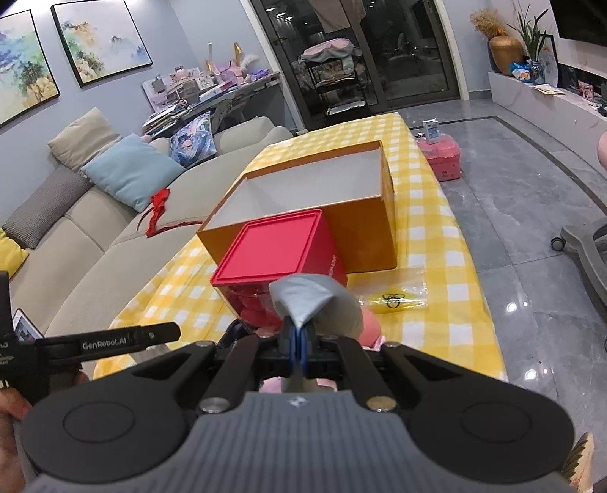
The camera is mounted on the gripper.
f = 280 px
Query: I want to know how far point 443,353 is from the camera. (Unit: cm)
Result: 25.6 centimetres
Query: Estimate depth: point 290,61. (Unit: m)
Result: 2.277 metres
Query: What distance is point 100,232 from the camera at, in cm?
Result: 104.6 centimetres
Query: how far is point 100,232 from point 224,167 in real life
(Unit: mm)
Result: 644 millimetres
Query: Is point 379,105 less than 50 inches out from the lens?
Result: nope
